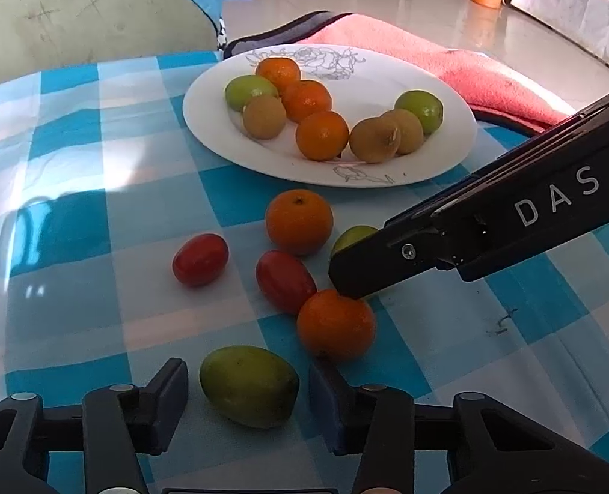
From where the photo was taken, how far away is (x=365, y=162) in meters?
0.255

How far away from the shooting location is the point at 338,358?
17.0cm

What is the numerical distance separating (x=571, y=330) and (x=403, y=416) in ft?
0.524

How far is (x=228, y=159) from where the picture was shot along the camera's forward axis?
24.4cm

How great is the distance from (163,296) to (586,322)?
21.4 centimetres

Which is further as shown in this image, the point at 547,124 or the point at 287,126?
the point at 547,124

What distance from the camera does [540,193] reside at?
92mm

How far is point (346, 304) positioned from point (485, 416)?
0.086m

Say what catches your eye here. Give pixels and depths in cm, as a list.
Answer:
- white plate [449,146]: 27.2 cm

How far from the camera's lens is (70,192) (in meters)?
0.239

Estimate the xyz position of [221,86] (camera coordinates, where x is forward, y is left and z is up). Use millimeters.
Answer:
(313, 59, 119)

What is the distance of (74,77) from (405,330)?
1.164 ft

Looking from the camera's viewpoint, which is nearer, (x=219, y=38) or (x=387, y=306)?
(x=387, y=306)

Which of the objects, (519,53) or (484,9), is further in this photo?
(484,9)

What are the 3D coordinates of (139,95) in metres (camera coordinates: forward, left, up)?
(0.335, 0.132, 0.126)

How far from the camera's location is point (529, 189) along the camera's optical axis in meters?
0.094

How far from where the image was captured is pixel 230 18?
4.694ft

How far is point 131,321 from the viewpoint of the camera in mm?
180
